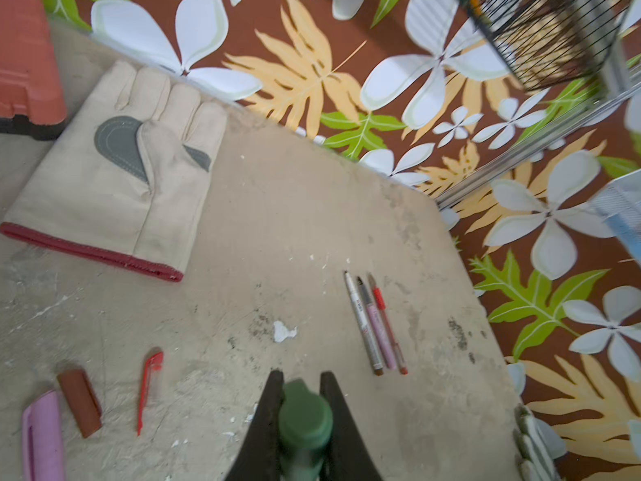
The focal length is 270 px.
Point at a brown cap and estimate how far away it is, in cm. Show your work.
Location: (78, 408)
Endpoints: (68, 368), (96, 431)
Size in the image = sqrt((96 - 68)**2 + (431 - 368)**2) = 69 px
Real size ~ 4.3 cm
Depth = focal length * real size / size in the image = 270 * 4.3 / 69 = 16.8 cm
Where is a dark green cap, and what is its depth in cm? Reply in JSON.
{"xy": [305, 418], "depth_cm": 6.3}
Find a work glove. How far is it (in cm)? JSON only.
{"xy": [123, 173], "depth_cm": 26.4}
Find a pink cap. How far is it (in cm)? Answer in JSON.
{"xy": [42, 437], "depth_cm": 16.3}
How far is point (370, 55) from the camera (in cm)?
43.9
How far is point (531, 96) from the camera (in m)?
0.556
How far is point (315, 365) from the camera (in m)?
0.304
